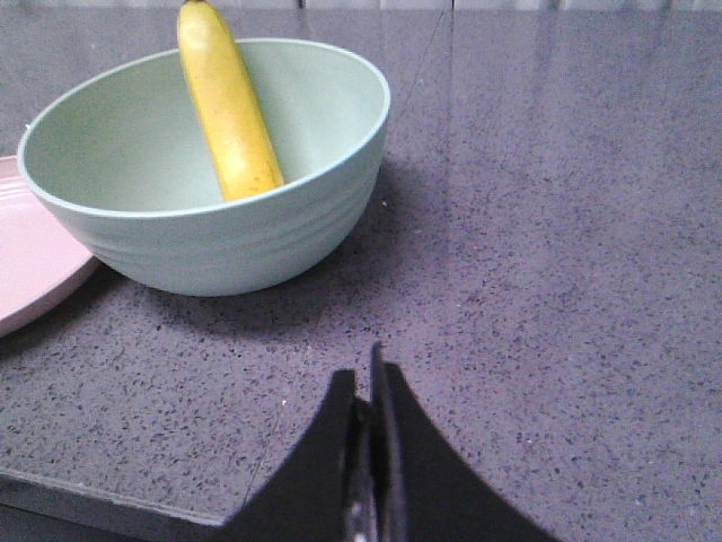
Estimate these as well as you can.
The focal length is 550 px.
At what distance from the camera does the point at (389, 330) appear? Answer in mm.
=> Estimated at 303 mm.
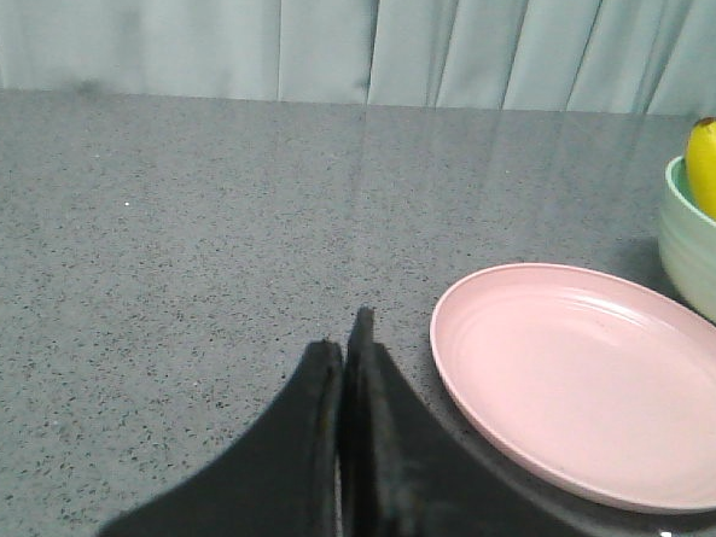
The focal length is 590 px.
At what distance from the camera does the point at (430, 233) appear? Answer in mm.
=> Estimated at 506 mm.
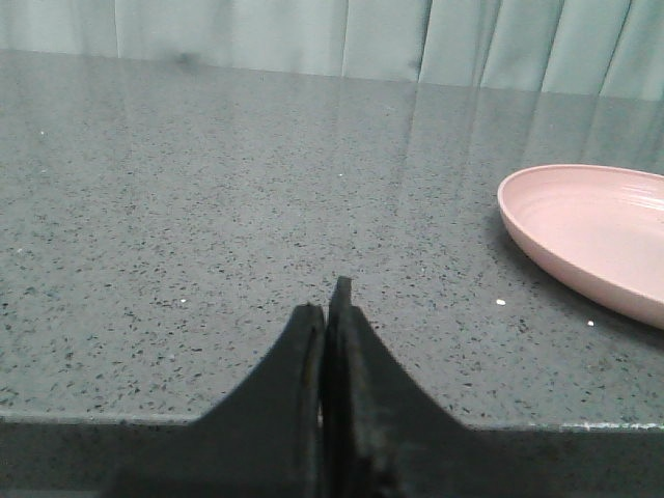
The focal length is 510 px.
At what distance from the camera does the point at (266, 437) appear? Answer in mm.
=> Estimated at 65 mm.
